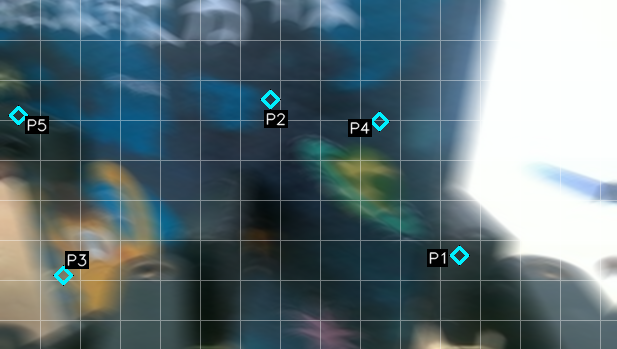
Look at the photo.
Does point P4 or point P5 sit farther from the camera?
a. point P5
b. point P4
a

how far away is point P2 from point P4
26 millimeters

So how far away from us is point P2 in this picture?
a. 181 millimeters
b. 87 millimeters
b

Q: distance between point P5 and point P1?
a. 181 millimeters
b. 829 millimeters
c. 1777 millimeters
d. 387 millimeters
a

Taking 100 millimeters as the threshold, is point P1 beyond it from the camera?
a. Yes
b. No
b

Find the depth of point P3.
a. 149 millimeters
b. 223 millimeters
b

